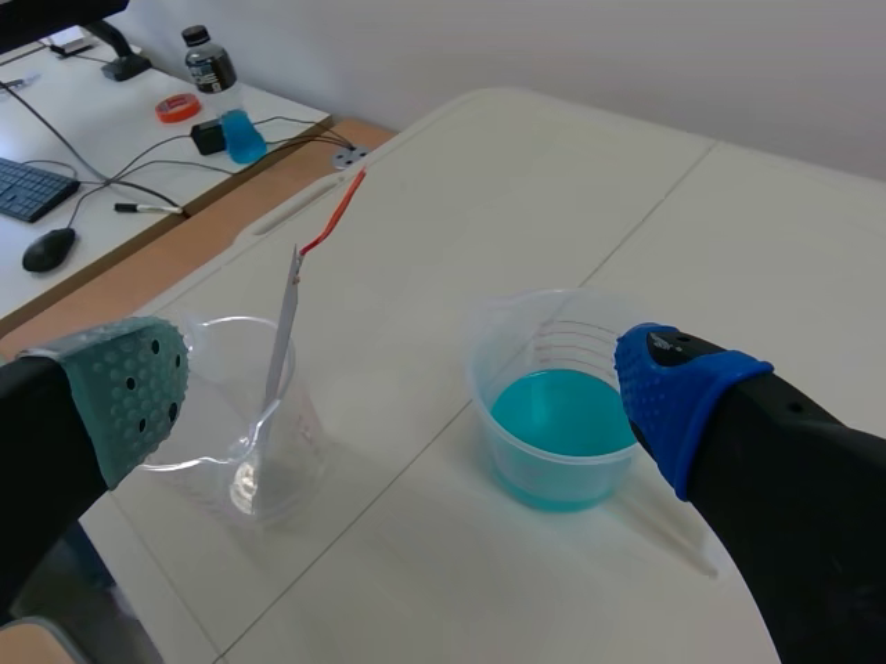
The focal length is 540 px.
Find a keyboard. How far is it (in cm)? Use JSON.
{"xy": [28, 187], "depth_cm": 99.5}
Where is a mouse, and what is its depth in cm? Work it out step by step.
Location: (51, 249)
Opposite edges: (24, 268), (75, 234)
Size in the image = sqrt((75 - 24)^2 + (268 - 234)^2) = 61 px
Actual size: about 9.1 cm
Distance from the camera = focal length * actual size / size in the image = 540 * 9.1 / 61 = 80.6 cm
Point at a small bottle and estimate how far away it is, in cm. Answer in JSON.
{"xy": [205, 58], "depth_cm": 83.9}
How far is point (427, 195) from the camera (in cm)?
49.1
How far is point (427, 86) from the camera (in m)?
0.87
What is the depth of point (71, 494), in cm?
8.5
